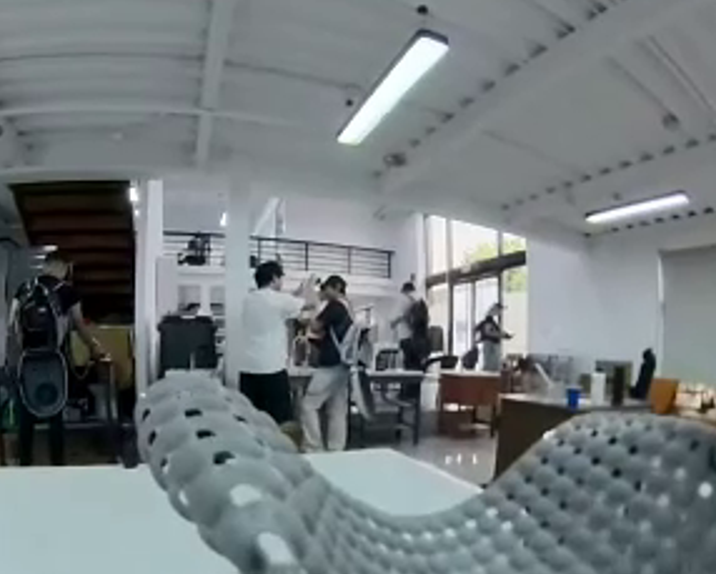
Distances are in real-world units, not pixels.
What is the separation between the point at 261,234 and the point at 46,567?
17.103ft

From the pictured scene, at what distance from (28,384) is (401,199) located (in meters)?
3.779

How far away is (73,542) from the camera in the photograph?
0.469 metres

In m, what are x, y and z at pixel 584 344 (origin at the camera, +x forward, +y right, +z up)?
(4.754, 2.976, -0.618)

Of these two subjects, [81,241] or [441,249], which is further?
[441,249]

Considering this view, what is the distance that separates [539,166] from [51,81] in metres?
4.128

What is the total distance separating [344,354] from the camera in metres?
3.002

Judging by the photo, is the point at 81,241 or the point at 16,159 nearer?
the point at 16,159

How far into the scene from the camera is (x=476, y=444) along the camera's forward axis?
3702 mm

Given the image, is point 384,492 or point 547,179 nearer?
point 384,492

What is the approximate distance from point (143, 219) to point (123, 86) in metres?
1.304

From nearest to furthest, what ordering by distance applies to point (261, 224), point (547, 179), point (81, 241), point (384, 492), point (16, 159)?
1. point (384, 492)
2. point (16, 159)
3. point (81, 241)
4. point (547, 179)
5. point (261, 224)

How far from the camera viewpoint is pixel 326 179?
3892mm

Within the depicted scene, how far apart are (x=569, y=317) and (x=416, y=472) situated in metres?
4.668

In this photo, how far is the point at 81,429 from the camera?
7.874ft

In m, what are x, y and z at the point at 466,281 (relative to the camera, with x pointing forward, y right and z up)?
(5.304, 1.479, 0.094)

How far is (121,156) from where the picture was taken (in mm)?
2960

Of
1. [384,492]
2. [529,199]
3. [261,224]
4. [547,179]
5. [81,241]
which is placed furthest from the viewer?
[261,224]

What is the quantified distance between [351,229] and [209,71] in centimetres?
363.5

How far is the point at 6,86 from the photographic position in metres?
1.918

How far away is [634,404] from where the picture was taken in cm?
167.1

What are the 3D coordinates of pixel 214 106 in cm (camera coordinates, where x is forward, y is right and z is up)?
(251.5, -93.5, 129.3)

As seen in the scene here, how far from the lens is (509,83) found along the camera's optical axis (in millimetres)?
2527
